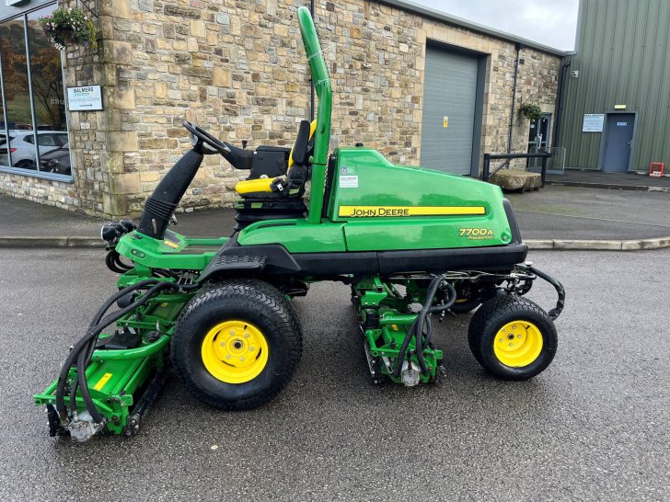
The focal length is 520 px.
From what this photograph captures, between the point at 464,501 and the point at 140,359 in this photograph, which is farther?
the point at 140,359

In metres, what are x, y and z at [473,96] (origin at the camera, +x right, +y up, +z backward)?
(4.29, 4.77, -16.02)

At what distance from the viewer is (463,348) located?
4.08 m

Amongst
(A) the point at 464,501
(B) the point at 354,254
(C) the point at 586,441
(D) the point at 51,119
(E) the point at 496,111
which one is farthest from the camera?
(E) the point at 496,111

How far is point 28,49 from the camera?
993cm

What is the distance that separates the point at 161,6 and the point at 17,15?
370cm

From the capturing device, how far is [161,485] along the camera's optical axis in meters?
2.49

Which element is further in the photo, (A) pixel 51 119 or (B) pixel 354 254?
(A) pixel 51 119

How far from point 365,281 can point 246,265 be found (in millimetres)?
828

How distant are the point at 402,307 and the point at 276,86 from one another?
24.6 feet

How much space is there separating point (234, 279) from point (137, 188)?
19.6 ft

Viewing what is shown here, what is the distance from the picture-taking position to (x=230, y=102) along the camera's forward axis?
9540 millimetres

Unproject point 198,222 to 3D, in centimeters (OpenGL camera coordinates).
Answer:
(-231, 49, -879)

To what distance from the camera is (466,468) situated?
104 inches

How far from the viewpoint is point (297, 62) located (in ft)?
34.3

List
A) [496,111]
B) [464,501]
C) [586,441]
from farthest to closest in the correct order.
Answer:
[496,111], [586,441], [464,501]

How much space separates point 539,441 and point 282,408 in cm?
149

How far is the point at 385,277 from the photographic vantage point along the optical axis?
356 cm

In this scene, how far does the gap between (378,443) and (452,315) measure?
7.17 ft

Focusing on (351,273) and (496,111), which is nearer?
(351,273)

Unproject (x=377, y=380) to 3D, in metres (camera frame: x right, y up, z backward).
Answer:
(0.28, -0.83, -3.36)

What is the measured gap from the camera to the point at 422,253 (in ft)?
11.2

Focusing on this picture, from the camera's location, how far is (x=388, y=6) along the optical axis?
12147mm
